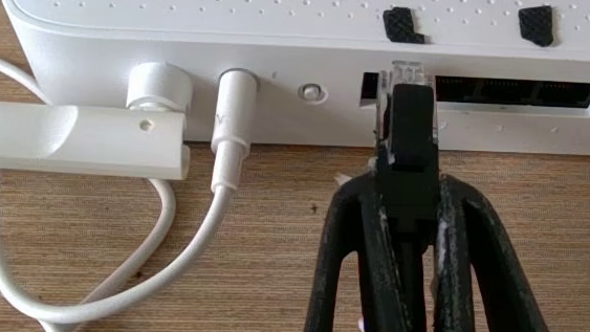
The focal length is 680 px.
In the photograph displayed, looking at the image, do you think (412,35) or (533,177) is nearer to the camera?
(412,35)

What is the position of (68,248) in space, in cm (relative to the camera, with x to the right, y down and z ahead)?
(-5.1, 1.9, 15.7)

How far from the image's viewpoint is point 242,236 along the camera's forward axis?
16.0 cm

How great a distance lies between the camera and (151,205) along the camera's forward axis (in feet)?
0.540

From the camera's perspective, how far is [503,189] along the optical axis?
168 mm

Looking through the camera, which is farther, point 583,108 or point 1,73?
point 1,73

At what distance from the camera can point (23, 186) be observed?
0.166 meters

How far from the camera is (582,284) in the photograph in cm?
15.2

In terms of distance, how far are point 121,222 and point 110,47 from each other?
0.040 metres

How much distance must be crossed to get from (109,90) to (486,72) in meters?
0.085

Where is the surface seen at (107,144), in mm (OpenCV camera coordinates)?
(-37, -4, 141)

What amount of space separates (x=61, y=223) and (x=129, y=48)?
44 mm

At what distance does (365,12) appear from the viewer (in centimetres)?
15.2

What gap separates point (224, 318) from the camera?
0.483 feet

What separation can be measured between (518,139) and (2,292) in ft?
0.403

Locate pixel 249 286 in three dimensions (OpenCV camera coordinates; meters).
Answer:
(-0.010, 0.027, 0.152)

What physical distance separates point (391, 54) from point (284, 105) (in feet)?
0.094

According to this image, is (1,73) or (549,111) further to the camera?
(1,73)

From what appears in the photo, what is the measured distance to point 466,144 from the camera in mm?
172

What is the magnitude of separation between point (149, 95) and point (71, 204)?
3.6cm

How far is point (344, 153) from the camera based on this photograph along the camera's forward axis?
0.173m
